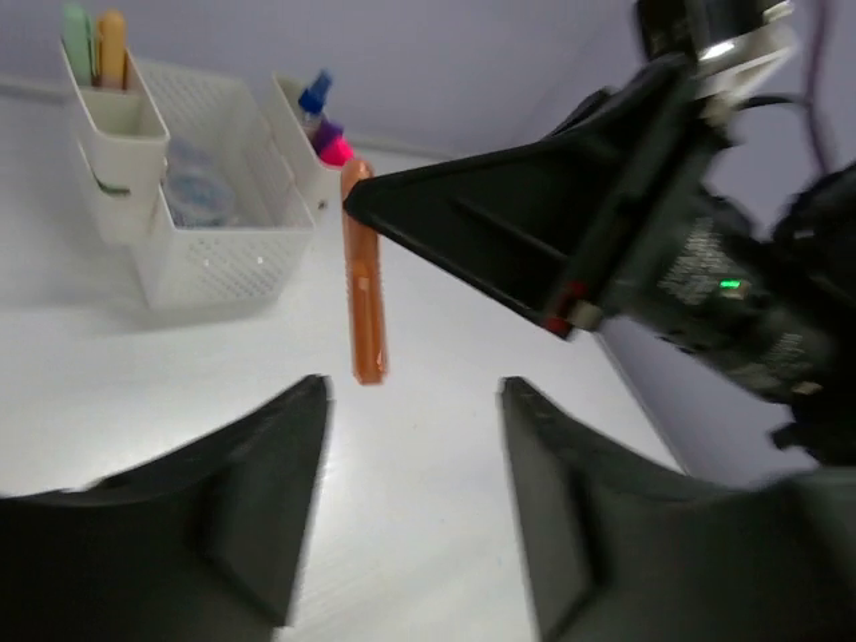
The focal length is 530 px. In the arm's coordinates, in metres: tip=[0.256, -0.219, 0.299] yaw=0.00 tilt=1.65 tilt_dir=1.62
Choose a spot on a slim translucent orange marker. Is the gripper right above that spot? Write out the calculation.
Slim translucent orange marker: at (361, 240)
Where the gripper would land: (186, 627)
Gap right in the image ≈ -0.018 m (measured parallel to the ground, though from here the point appears right of the landing spot)
Gap up in the image ≈ 0.069 m
Image right, in the arm's axes = (cos(yaw), sin(yaw)) = (cos(0.00), sin(0.00)) = (1.000, 0.000)
Image up, in the arm's axes = (-sin(yaw), cos(yaw)) = (0.000, 1.000)
Move = gap right · image right + gap up · image up = -0.018 · (1.000, 0.000) + 0.069 · (0.000, 1.000) = (-0.018, 0.069) m
Target = tip + move = (0.256, -0.219) + (-0.018, 0.069) = (0.238, -0.150) m
Length of the move = √((-0.018)² + 0.069²) = 0.071 m
Lined up (within 0.02 m)? 0.071 ≥ 0.02, so no
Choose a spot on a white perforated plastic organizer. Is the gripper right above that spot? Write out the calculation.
White perforated plastic organizer: at (191, 268)
Where the gripper would land: (186, 627)
Gap right in the image ≈ -0.082 m
Gap up in the image ≈ 0.230 m
Image right, in the arm's axes = (cos(yaw), sin(yaw)) = (cos(0.00), sin(0.00)) = (1.000, 0.000)
Image up, in the arm's axes = (-sin(yaw), cos(yaw)) = (0.000, 1.000)
Move = gap right · image right + gap up · image up = -0.082 · (1.000, 0.000) + 0.230 · (0.000, 1.000) = (-0.082, 0.230) m
Target = tip + move = (0.256, -0.219) + (-0.082, 0.230) = (0.174, 0.011) m
Length of the move = √((-0.082)² + 0.230²) = 0.244 m
Lined up (within 0.02 m)? 0.244 ≥ 0.02, so no
